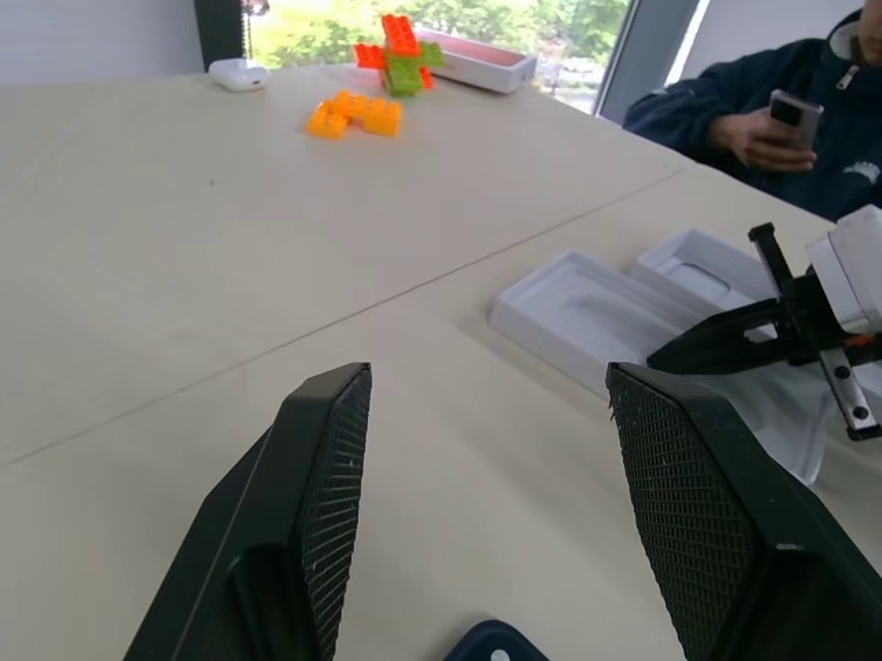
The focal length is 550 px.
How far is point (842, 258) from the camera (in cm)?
24.7
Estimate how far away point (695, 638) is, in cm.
7.0
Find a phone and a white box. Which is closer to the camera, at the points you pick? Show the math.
Phone: at (809, 113), depth ≈ 75.0 cm
White box: at (483, 65), depth ≈ 62.1 cm
Comparison: 62.1 < 75.0
Answer: white box
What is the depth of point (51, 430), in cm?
21.9
